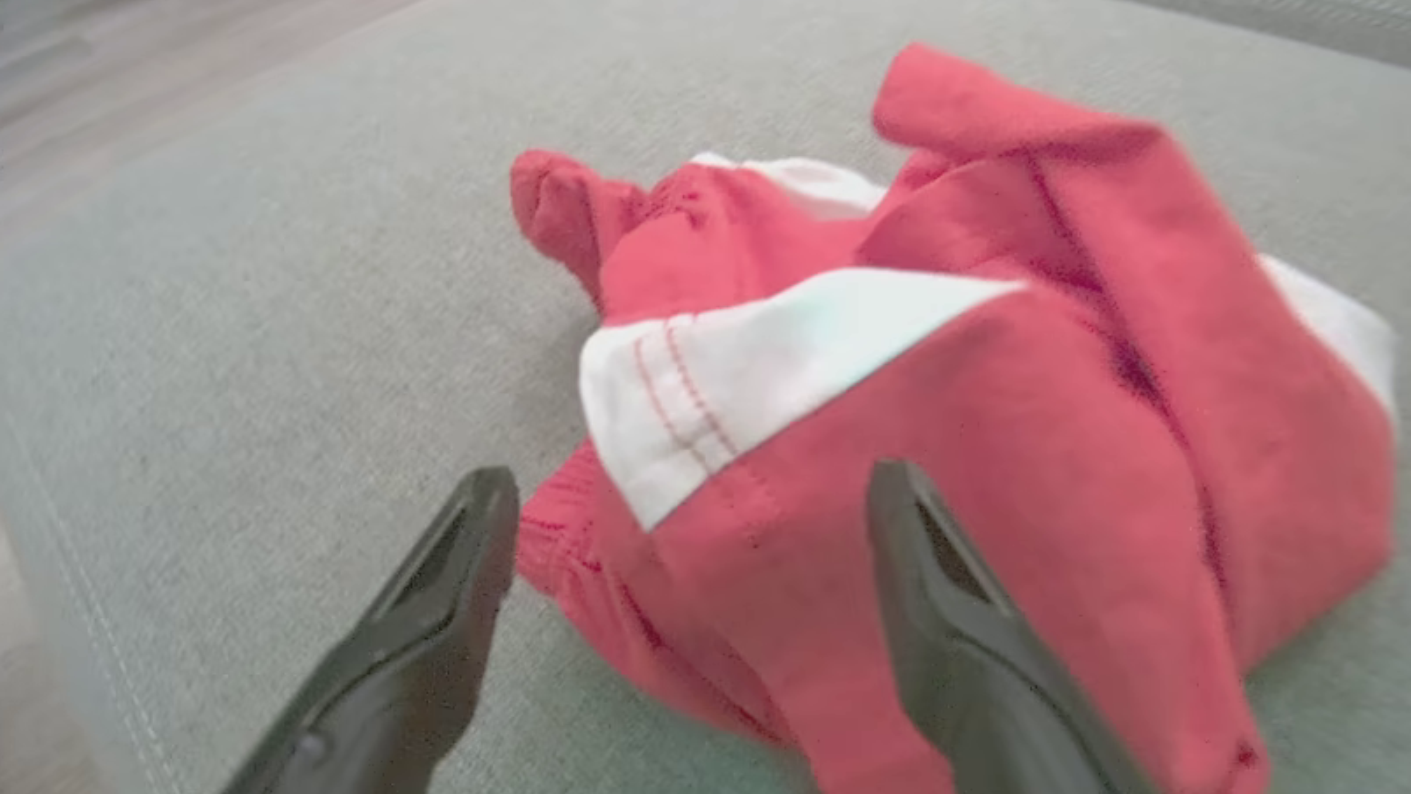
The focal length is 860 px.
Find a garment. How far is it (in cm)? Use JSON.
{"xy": [1017, 322], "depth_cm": 11.9}
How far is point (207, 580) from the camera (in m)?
0.244
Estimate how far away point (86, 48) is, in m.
1.588
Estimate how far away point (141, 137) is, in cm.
129.4
